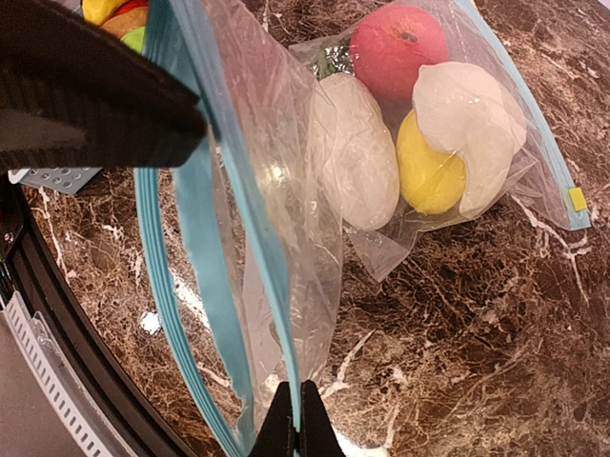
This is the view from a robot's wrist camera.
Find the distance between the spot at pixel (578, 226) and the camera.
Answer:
Around 14.9 centimeters.
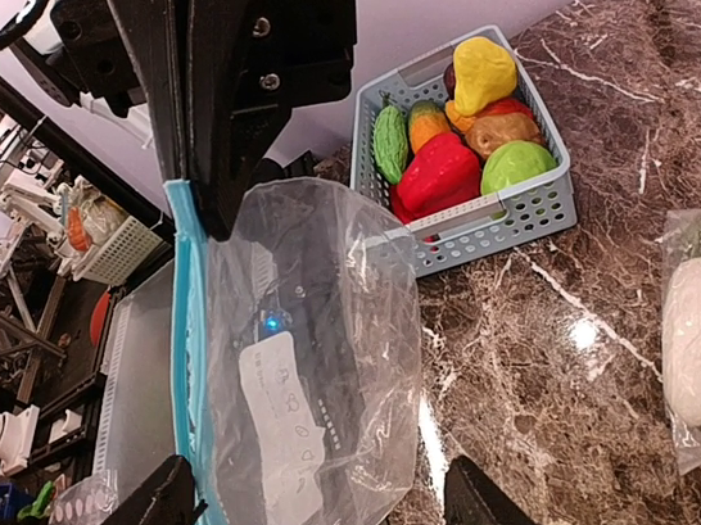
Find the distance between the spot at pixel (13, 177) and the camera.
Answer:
Around 95.3 centimeters.
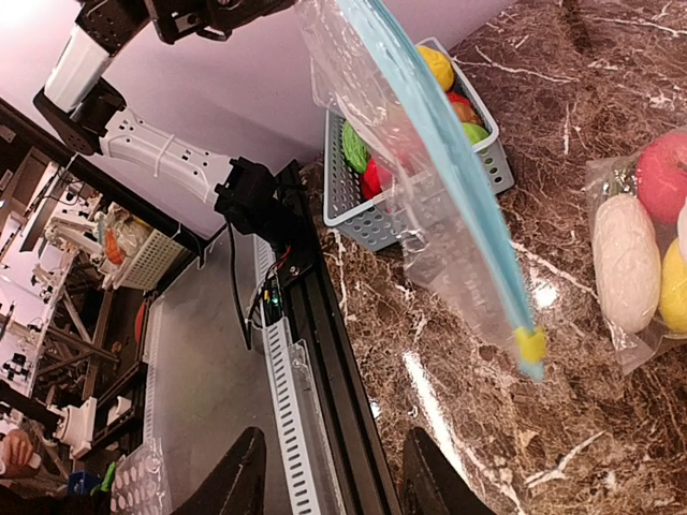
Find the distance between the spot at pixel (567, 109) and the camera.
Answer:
Around 35.6 centimeters.
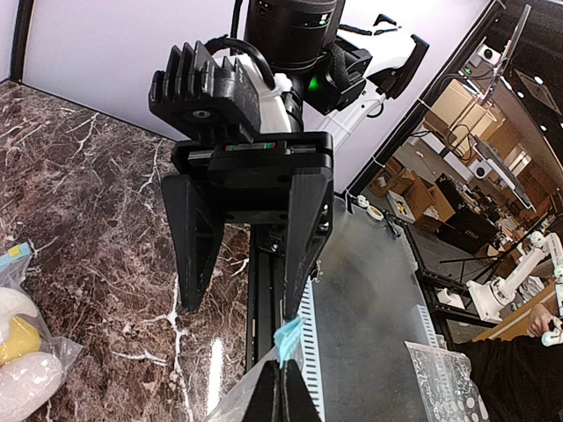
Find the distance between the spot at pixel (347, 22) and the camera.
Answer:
Around 55.2 centimeters.
